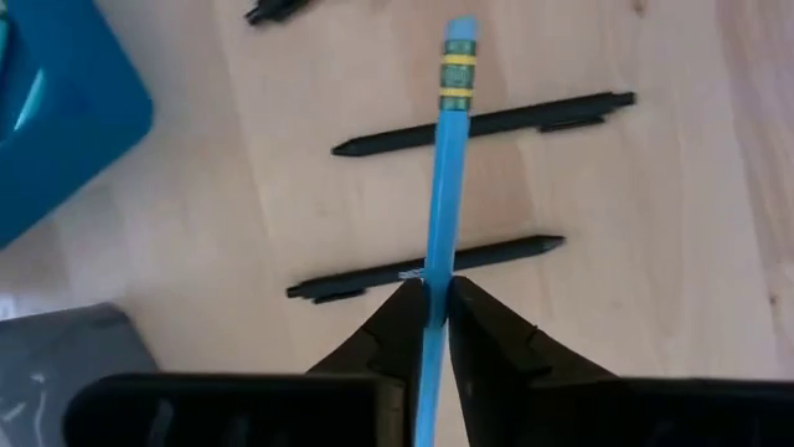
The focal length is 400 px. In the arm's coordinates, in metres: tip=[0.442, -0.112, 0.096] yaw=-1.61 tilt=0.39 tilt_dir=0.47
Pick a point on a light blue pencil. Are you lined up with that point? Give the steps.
Light blue pencil: pixel (439, 210)
Going straight down, the gripper lands at: (459, 262)
Error right in the picture ~ 0.002 m
Error up in the picture ~ 0.023 m
Picture right, in the arm's axes = (cos(yaw), sin(yaw)) = (cos(-1.61), sin(-1.61)) = (-0.039, -0.999)
Picture up, in the arm's axes = (-sin(yaw), cos(yaw)) = (0.999, -0.039)
Move = error right * picture right + error up * picture up = 0.002 * (-0.039, -0.999) + 0.023 * (0.999, -0.039) = (0.023, -0.003) m
Goal = tip + move = (0.442, -0.112) + (0.023, -0.003) = (0.465, -0.115) m
Length of the move = sqrt(0.023**2 + (-0.003)**2) = 0.023 m
Lined up (within 0.02 m)? 0.023 >= 0.02, so no
